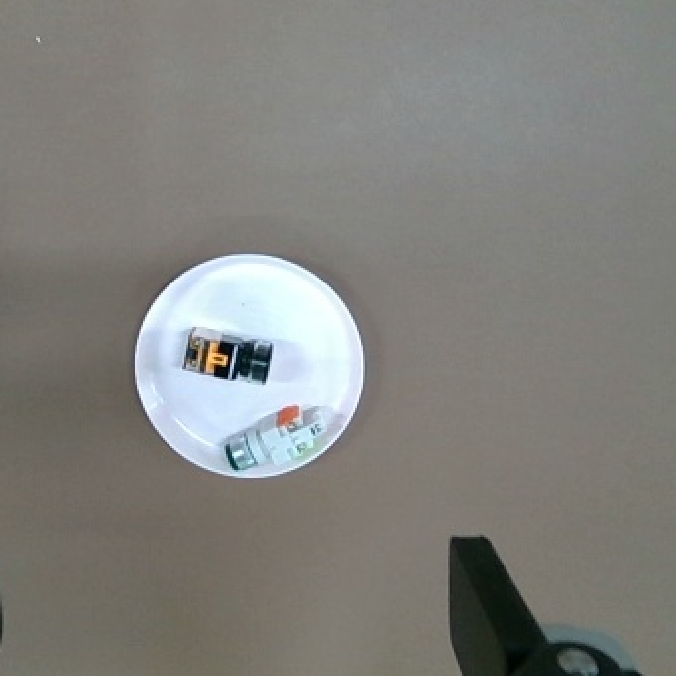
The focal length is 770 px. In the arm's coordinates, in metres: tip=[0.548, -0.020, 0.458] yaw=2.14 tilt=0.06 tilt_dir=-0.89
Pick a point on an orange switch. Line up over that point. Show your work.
Orange switch: at (226, 357)
Where the gripper would land: (288, 279)
Offset right in the picture: about -0.049 m
Offset up in the picture: about -0.059 m
Picture right, in the arm's axes = (cos(yaw), sin(yaw)) = (cos(2.14), sin(2.14)) = (-0.539, 0.842)
Picture up, in the arm's axes = (-sin(yaw), cos(yaw)) = (-0.842, -0.539)
Move = offset right * picture right + offset up * picture up = -0.049 * (-0.539, 0.842) + (-0.059) * (-0.842, -0.539) = (0.076, -0.009) m
New position = tip + move = (0.548, -0.020) + (0.076, -0.009) = (0.624, -0.029) m
Distance to move = sqrt(0.076^2 + (-0.009)^2) = 0.077 m
Lined up before the move (within 0.02 m)? 0.077 >= 0.02, so no
